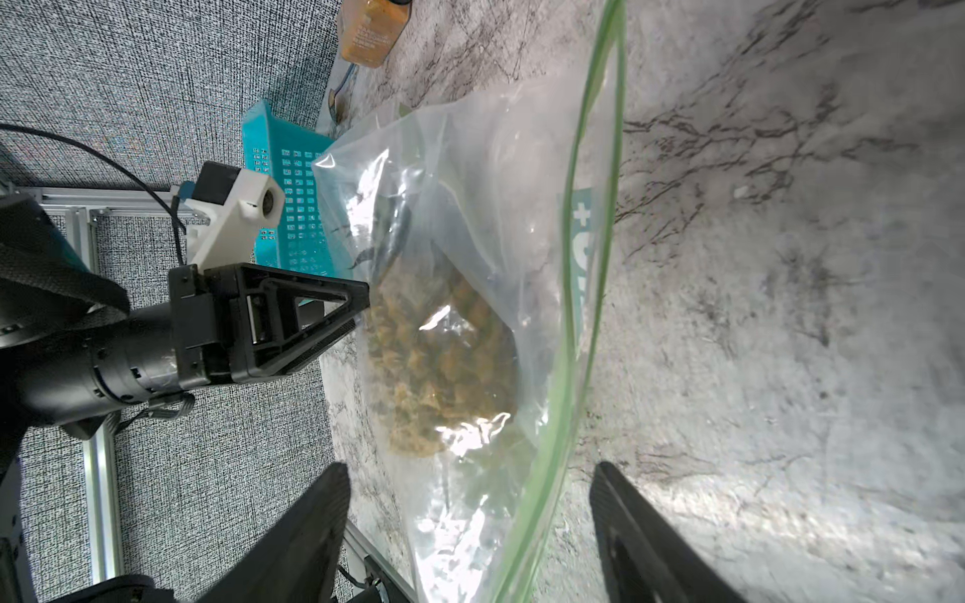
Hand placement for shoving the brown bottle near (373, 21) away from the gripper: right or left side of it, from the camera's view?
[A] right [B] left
A
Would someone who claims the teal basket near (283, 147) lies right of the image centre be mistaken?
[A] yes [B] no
A
